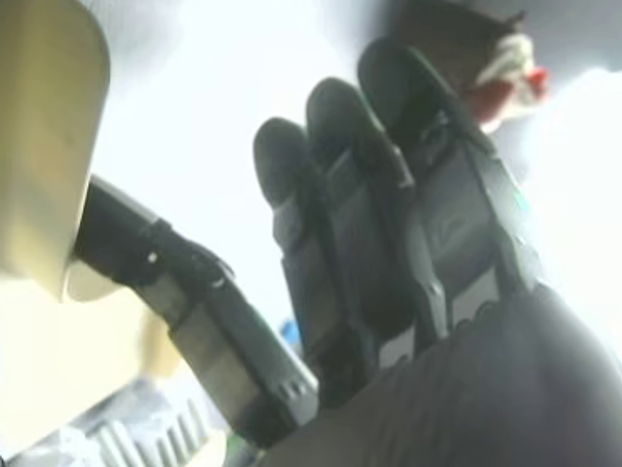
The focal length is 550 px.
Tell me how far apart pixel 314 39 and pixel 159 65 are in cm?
8.6

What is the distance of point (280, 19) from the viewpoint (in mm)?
208

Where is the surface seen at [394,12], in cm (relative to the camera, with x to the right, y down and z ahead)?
(4.1, -10.8, 28.4)

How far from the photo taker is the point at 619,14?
31.2 centimetres

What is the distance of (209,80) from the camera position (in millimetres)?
195

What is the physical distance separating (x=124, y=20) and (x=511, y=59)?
0.637 feet

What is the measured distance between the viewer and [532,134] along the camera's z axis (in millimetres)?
391

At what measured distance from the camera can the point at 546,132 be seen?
1.260 ft

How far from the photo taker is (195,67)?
0.185 m

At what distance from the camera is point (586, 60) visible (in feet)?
1.104

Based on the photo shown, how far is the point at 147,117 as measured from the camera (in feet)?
0.594

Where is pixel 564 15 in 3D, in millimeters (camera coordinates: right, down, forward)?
(148, -126, 332)

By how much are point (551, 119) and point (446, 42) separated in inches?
5.32

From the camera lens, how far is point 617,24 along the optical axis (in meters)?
0.315

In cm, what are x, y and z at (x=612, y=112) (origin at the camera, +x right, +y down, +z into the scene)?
(18.9, -7.5, 34.6)
